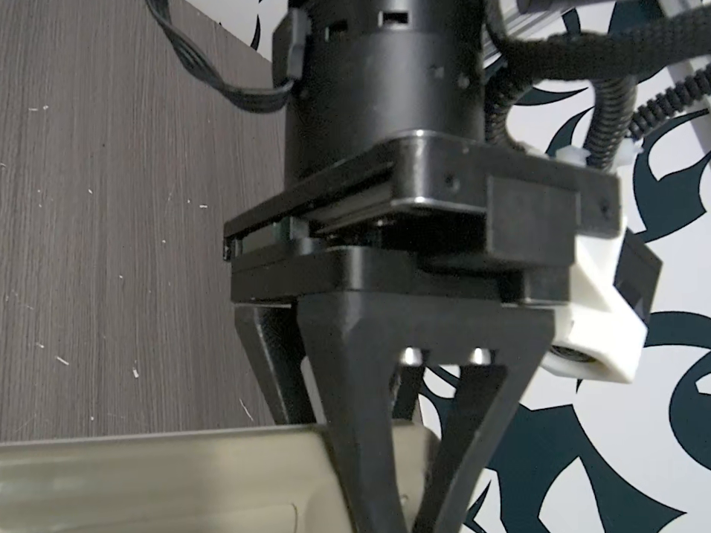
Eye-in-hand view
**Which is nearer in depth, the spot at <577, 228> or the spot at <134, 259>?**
spot at <577, 228>

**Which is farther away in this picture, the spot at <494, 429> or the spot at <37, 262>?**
spot at <37, 262>

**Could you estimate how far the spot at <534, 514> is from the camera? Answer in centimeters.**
64.3

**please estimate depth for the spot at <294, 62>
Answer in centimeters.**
14.1

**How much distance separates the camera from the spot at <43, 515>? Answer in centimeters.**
8.5

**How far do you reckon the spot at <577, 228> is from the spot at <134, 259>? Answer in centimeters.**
34.4

